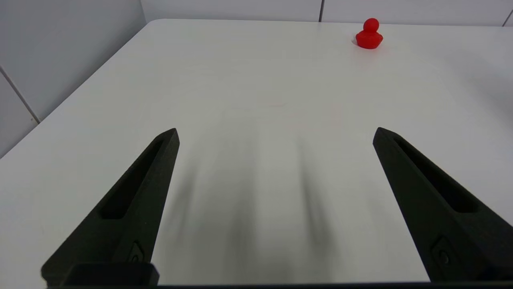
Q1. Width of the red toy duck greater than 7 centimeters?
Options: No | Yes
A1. No

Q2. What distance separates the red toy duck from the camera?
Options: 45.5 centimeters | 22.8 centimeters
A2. 45.5 centimeters

